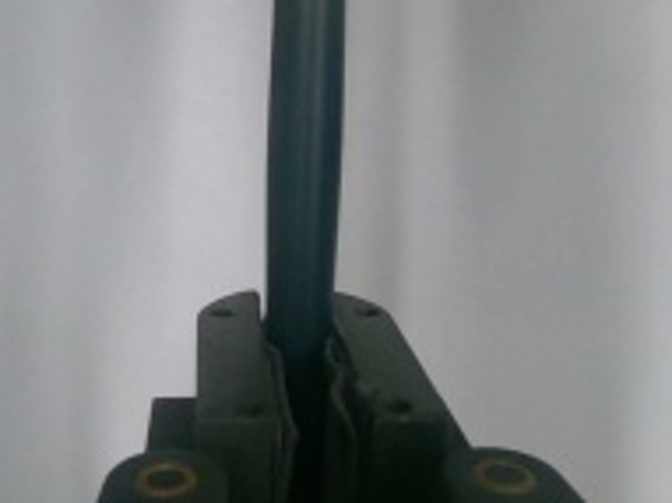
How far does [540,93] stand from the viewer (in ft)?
0.678

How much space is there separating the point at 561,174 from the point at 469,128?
26 millimetres

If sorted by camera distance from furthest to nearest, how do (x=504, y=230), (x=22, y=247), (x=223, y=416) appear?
(x=504, y=230) → (x=22, y=247) → (x=223, y=416)

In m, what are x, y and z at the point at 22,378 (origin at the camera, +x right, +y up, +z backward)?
(-0.073, -0.030, -0.169)

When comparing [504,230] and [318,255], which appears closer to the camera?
[318,255]

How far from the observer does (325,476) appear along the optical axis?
8.9cm

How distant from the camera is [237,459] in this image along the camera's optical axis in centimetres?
7.4

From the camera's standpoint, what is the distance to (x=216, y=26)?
193 mm

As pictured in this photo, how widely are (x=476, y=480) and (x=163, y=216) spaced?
5.02 inches

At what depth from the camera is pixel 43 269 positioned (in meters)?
0.175

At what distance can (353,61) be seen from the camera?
0.651ft

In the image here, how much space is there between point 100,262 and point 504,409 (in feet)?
0.341

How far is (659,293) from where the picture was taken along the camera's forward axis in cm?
20.3

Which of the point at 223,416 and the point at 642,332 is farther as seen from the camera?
the point at 642,332

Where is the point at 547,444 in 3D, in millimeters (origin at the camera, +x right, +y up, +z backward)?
(50, -47, -191)

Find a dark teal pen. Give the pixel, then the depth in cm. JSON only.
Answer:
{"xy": [307, 110], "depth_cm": 8.9}

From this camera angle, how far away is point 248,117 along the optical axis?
0.191 metres

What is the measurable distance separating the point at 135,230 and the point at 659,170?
0.133 m
